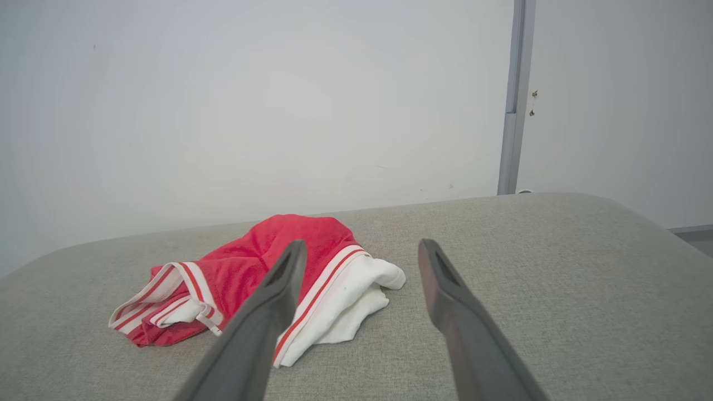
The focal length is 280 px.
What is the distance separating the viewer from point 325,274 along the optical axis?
0.854ft

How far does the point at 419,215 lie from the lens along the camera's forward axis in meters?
0.400

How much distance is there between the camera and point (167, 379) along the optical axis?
224mm

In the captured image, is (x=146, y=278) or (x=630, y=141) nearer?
(x=146, y=278)

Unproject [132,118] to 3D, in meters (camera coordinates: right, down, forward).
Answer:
(-0.460, -0.171, 0.559)

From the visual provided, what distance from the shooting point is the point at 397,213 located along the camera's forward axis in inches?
16.62

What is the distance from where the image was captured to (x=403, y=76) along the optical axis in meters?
0.526

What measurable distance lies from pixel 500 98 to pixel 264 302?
1.983ft

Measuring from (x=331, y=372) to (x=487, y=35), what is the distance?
58.5cm

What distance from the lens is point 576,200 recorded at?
39.3cm

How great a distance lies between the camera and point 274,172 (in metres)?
0.612

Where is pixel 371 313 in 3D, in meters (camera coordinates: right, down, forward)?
(0.016, 0.104, 0.252)

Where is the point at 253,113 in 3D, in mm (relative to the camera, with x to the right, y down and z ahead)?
(-204, -175, 556)

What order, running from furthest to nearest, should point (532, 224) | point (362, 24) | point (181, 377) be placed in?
point (362, 24) > point (532, 224) > point (181, 377)

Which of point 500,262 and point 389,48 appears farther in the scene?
point 389,48

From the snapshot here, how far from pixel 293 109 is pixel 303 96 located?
3.4 cm

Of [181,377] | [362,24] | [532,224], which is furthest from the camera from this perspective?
[362,24]

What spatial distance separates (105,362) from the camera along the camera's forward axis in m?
0.248

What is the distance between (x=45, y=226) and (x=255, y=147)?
2.027 feet

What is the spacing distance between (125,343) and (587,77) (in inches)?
33.59

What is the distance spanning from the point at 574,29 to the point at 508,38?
13.9 cm

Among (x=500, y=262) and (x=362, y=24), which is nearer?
(x=500, y=262)

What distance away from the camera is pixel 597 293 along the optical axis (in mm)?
239
